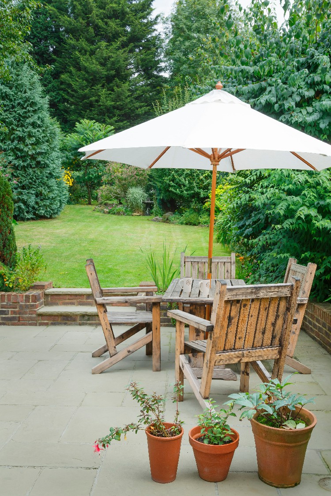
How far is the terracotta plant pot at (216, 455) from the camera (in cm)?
237.3
